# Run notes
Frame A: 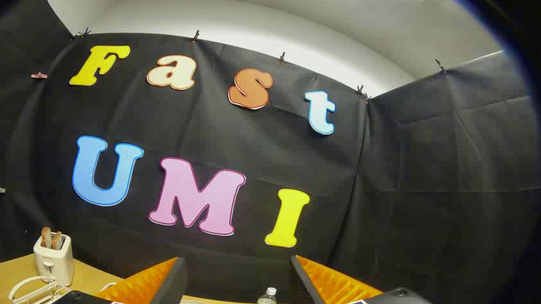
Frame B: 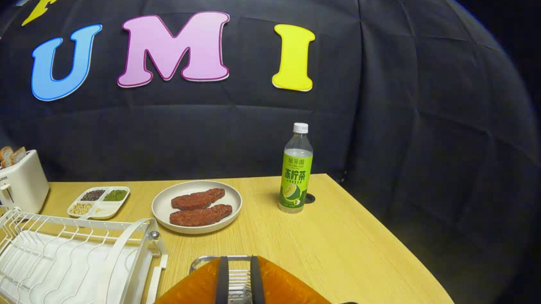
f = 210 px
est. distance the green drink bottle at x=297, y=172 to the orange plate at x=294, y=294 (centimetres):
32
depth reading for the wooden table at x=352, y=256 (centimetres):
29
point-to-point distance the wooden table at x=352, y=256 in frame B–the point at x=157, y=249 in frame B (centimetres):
32
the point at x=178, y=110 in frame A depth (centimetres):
81
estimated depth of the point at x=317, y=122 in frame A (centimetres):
104
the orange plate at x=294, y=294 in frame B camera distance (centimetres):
8
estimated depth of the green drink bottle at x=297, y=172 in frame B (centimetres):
40
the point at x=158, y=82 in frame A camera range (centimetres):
81
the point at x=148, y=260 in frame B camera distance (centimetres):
24
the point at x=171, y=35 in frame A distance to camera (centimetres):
89
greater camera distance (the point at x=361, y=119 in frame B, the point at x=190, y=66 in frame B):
point at x=361, y=119 in frame B
